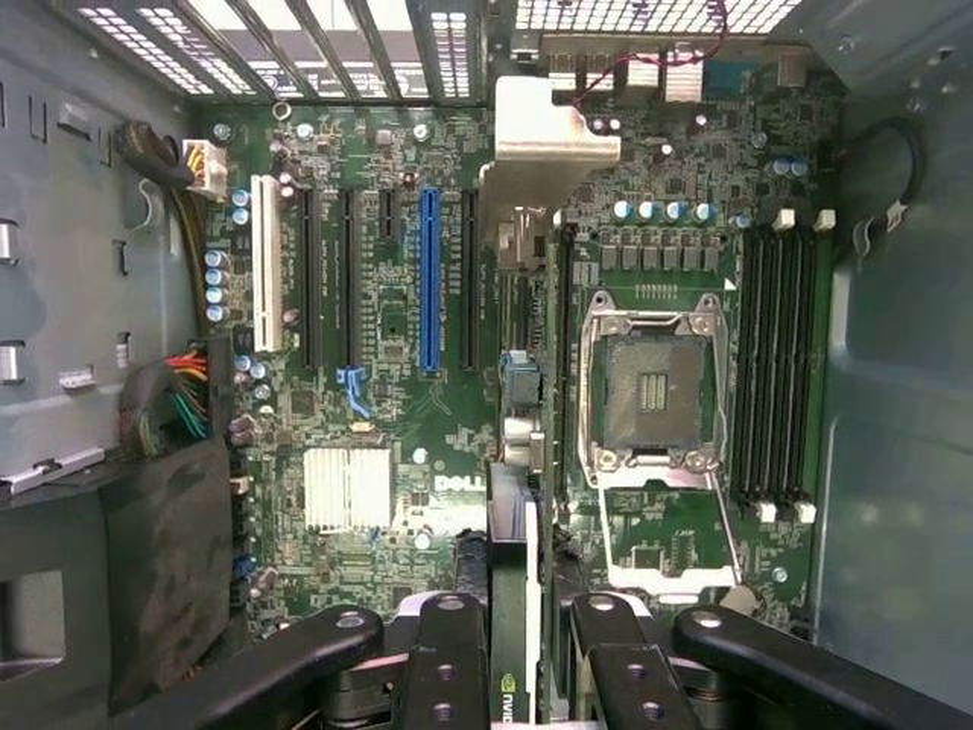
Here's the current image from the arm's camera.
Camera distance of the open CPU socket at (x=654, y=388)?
roughly 31.1 centimetres
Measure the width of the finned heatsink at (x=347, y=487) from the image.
roughly 4.5 centimetres
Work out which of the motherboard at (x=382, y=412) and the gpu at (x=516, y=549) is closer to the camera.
the gpu
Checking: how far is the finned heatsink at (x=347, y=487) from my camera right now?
roughly 31.2 centimetres
